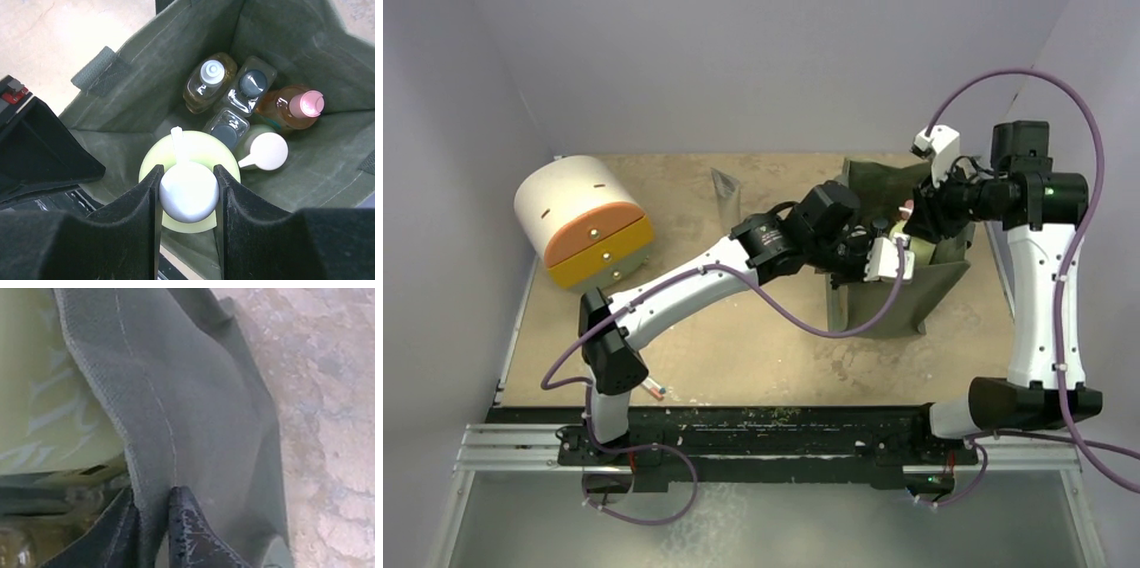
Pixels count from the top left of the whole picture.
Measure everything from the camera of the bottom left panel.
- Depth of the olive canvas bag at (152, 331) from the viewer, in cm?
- around 18.3cm
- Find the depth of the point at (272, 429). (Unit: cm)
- around 40.0cm
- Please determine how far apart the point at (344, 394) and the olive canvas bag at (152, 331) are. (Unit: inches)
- around 9.9in
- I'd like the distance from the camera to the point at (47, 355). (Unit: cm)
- around 15.0cm
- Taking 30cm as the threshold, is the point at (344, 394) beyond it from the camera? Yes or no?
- yes
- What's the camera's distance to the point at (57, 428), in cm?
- around 16.7cm
